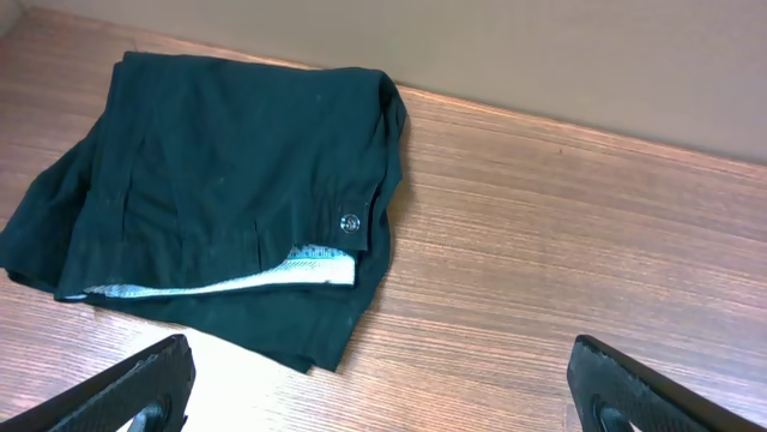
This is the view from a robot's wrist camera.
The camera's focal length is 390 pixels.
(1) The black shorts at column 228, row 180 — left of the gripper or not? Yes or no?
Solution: Yes
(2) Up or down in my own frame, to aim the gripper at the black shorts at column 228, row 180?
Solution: Down
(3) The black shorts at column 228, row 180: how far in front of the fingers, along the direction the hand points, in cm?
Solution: 23.8 cm
